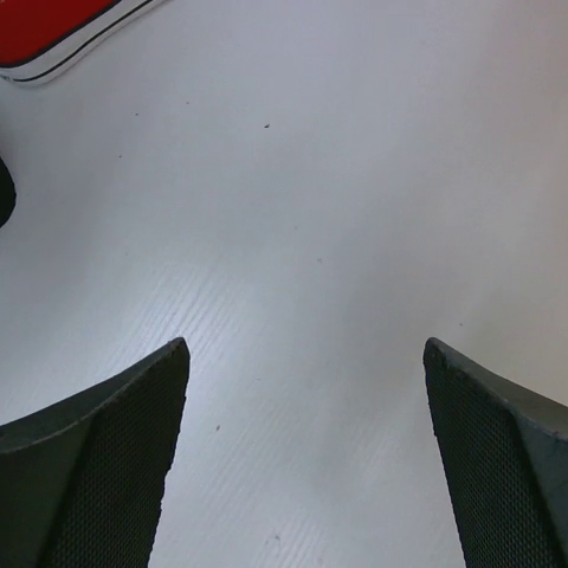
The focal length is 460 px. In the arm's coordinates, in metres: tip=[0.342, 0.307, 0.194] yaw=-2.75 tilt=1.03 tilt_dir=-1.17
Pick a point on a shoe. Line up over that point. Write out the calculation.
Shoe: pixel (30, 40)
Going straight down, the gripper lands at: (311, 356)
Error right in the image ~ -0.194 m
Error up in the image ~ 0.219 m
Image right, in the arm's axes = (cos(yaw), sin(yaw)) = (cos(-2.75), sin(-2.75)) = (-0.924, -0.382)
Image up, in the arm's axes = (-sin(yaw), cos(yaw)) = (0.382, -0.924)
Move = error right * image right + error up * image up = -0.194 * (-0.924, -0.382) + 0.219 * (0.382, -0.924) = (0.263, -0.128) m
Goal = tip + move = (0.342, 0.307) + (0.263, -0.128) = (0.605, 0.179) m
Distance to move = sqrt(0.263**2 + (-0.128)**2) = 0.292 m
Lined up before moving (within 0.02 m)? 0.292 >= 0.02, so no
